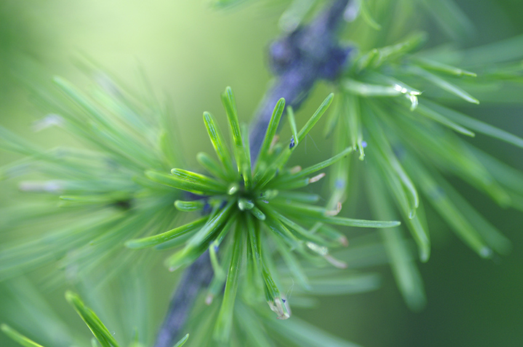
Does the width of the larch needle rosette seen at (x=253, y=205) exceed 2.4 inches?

no

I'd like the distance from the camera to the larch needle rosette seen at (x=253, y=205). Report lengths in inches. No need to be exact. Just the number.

3

